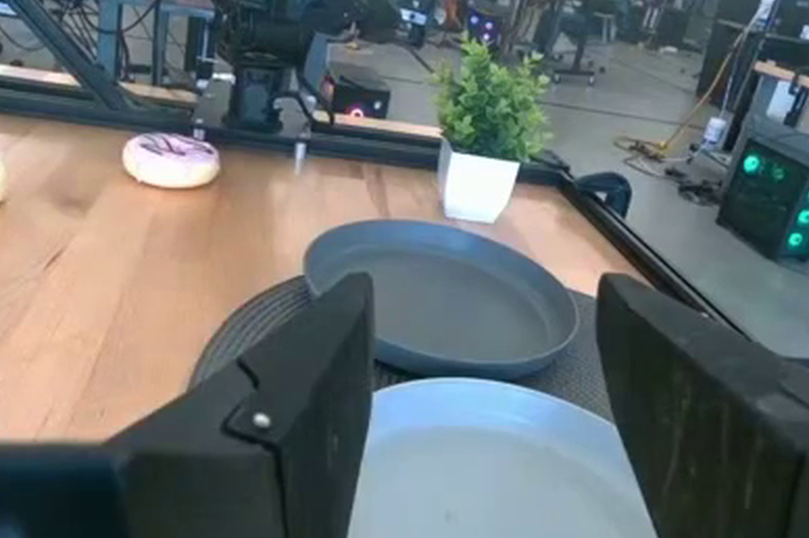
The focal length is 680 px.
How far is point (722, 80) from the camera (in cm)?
420.1
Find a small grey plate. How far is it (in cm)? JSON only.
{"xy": [474, 307], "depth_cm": 49.8}
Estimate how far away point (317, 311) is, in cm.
8.9
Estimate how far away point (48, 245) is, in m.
0.470
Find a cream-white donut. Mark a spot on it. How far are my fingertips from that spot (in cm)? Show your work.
Where the fingertips would meet: at (476, 317), depth: about 10.9 cm
Cream-white donut: at (172, 161), depth: about 60.3 cm
Ahead = object depth - fingertip depth = 60.3 - 10.9 = 49.4 cm
Right of the fingertips: about -22.2 cm
Down from the fingertips: about -5.4 cm
Total distance = sqrt(ahead^2 + right^2 + down^2) = sqrt(49.4^2 + (-22.2)^2 + (-5.4)^2) = 54.4 cm
